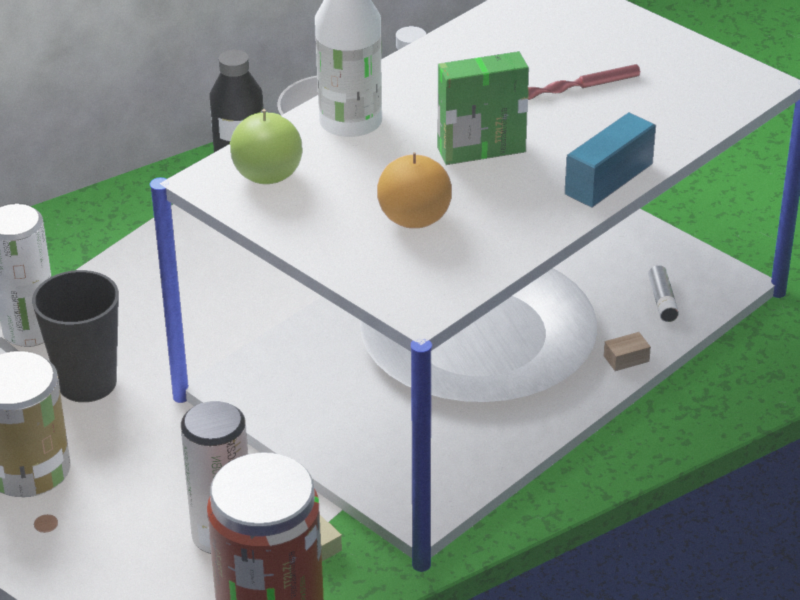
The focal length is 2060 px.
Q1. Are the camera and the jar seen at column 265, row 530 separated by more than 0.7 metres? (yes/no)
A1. yes

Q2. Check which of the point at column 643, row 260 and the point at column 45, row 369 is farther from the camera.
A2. the point at column 643, row 260

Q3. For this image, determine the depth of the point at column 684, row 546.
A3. 2.87 metres

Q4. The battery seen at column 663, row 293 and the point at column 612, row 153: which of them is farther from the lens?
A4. the battery seen at column 663, row 293

